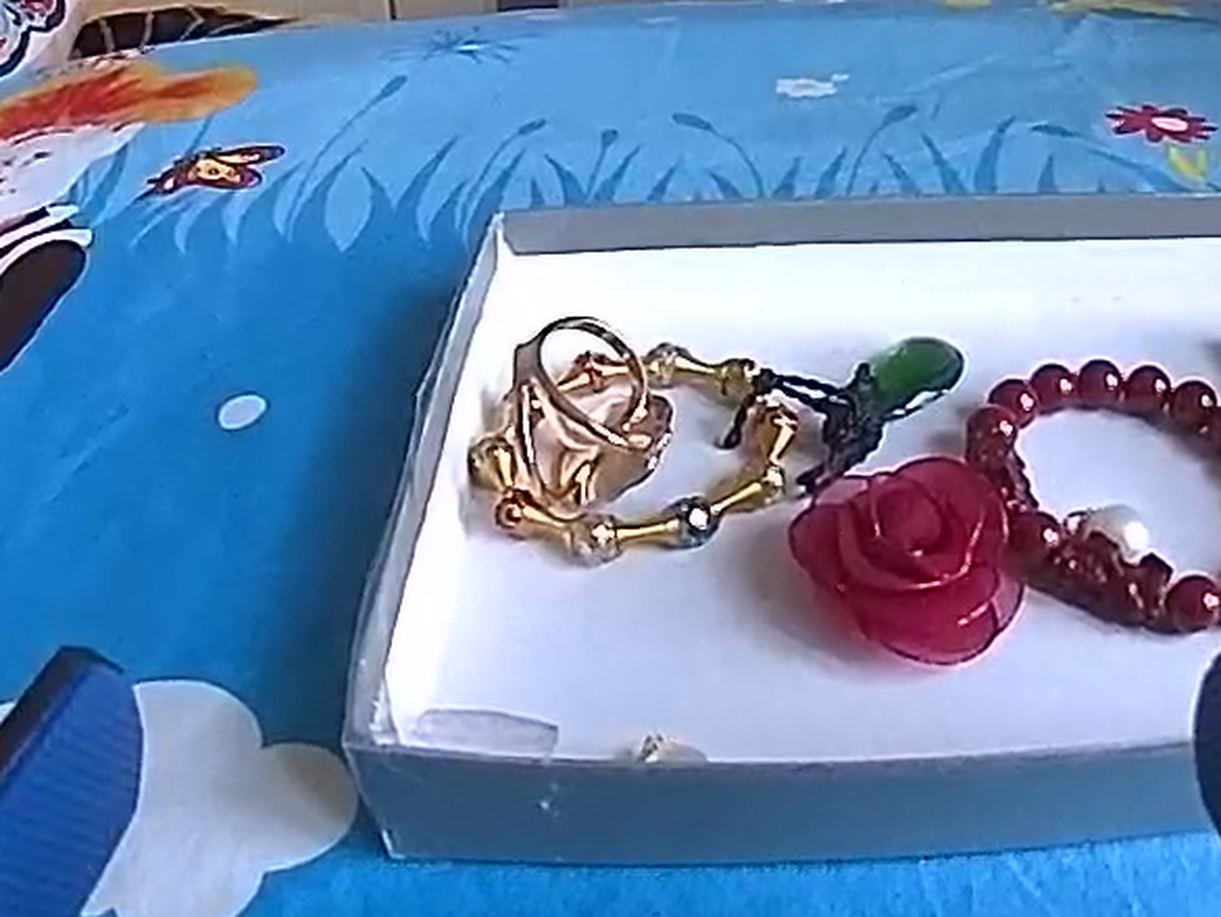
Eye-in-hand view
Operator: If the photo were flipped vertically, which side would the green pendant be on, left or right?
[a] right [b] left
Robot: a
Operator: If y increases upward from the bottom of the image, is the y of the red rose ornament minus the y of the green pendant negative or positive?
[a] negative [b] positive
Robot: a
